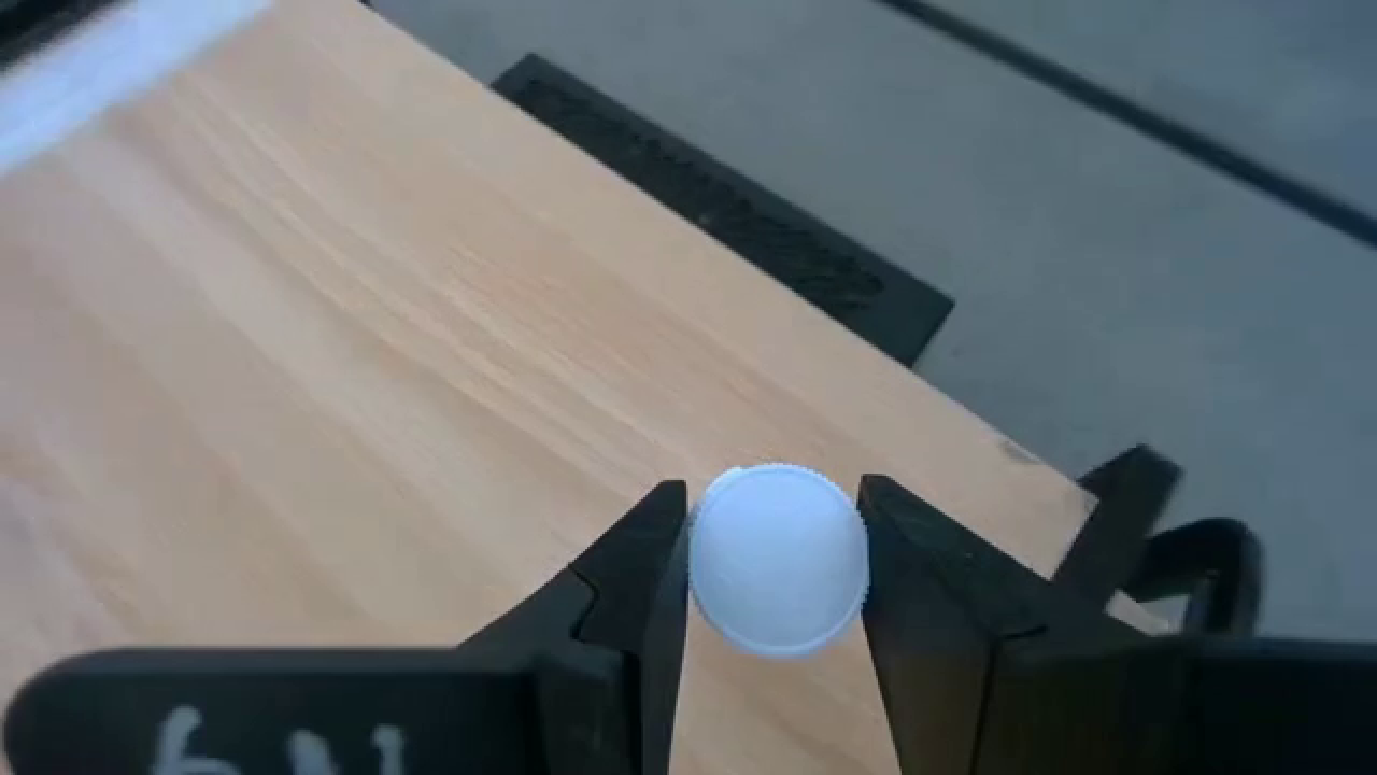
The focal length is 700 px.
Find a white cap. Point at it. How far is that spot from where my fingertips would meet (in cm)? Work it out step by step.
Where the fingertips would meet: at (766, 510), depth ≈ 10.9 cm
White cap: at (777, 541), depth ≈ 9.9 cm
Ahead = object depth - fingertip depth = 9.9 - 10.9 = -1.0 cm
Right of the fingertips ≈ 0.1 cm
Down from the fingertips ≈ 0.3 cm
Straight-line distance = sqrt(ahead^2 + right^2 + down^2) = sqrt((-1.0)^2 + 0.1^2 + 0.3^2) = 1.0 cm
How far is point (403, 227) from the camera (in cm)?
23.5
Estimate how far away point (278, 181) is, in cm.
24.4
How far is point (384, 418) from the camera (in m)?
0.206
